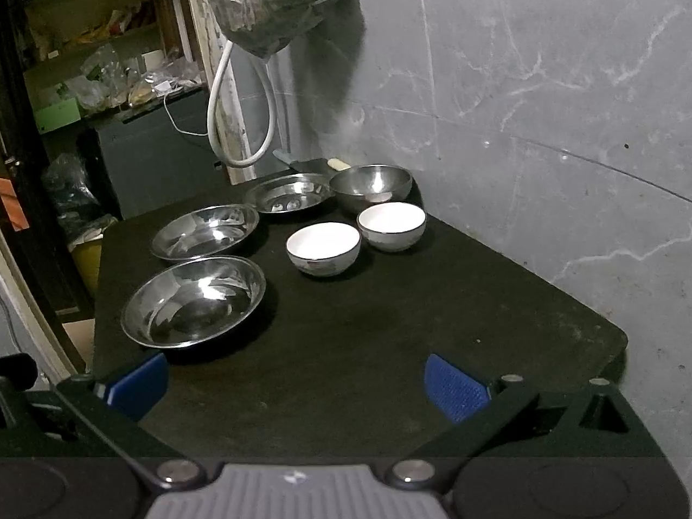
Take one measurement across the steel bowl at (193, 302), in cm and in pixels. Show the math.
Actual size ≈ 16.4 cm
Opposite edges: (122, 328), (264, 276)
Apparent size = √((264 - 122)² + (328 - 276)²) = 151 px
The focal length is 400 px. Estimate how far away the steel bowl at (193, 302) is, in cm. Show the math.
Depth = focal length · actual size / apparent size = 400 · 16.4 / 151 = 43.4 cm
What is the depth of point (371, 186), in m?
0.611
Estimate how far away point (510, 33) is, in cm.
31.5
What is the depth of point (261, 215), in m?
0.649
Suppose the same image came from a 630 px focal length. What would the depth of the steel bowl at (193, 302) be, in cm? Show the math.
Depth = focal length · actual size / apparent size = 630 · 16.4 / 151 = 68.4 cm
